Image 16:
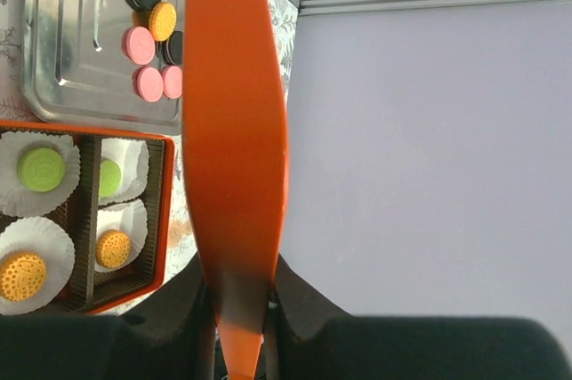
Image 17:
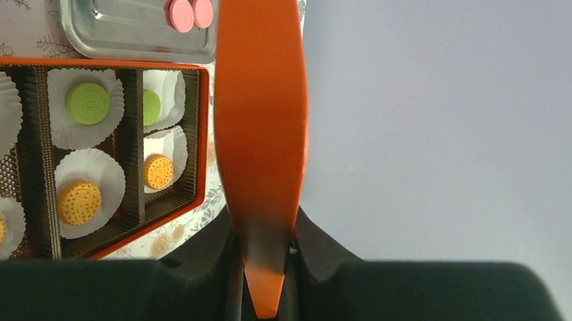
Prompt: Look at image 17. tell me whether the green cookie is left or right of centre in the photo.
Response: left

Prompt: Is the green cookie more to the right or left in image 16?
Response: left

